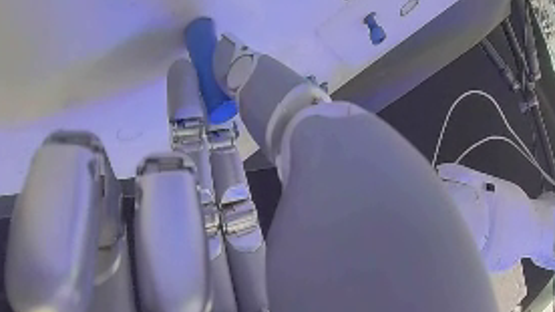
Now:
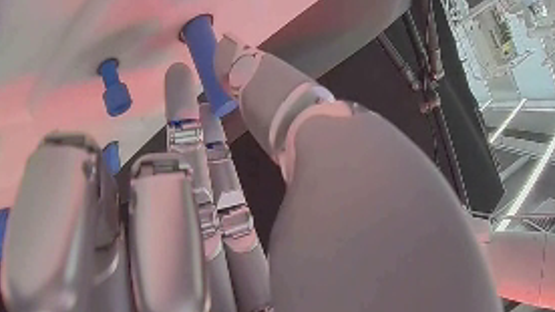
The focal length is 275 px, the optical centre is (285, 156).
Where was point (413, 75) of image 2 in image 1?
[513, 77]
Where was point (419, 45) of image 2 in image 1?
[517, 50]
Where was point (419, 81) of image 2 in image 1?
[518, 82]
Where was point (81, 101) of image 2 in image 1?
[339, 36]
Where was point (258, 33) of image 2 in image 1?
[422, 19]
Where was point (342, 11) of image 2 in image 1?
[466, 11]
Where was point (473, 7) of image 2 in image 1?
out of view
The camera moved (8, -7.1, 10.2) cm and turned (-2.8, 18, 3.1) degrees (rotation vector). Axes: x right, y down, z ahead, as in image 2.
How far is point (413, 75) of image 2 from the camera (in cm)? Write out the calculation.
Same point in image 1: (513, 77)
Lens distortion: too large to triangulate
Depth by eye ≈ 62.6 cm
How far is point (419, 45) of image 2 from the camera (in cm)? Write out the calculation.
Same point in image 1: (517, 50)
Lens distortion: too large to triangulate
Depth by eye ≈ 63.3 cm
